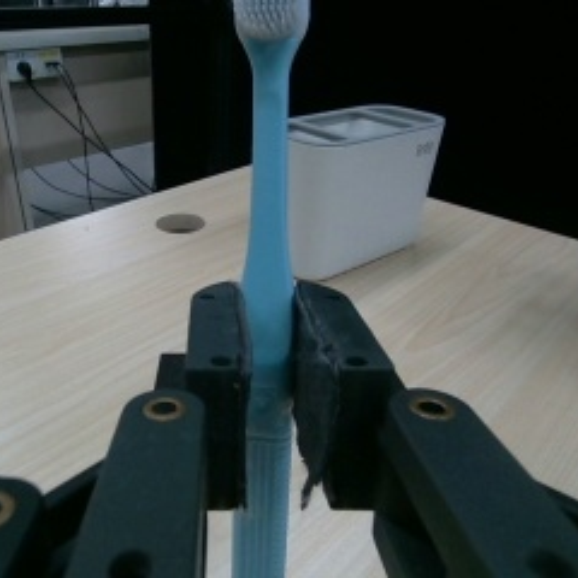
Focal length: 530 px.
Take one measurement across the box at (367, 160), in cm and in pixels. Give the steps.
Actual size ≈ 13.5 cm
Edges: (367, 107), (367, 261)
Apparent size = 261 - 107 = 154 px
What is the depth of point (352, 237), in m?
0.412
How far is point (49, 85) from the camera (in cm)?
155.6
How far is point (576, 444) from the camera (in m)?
0.276
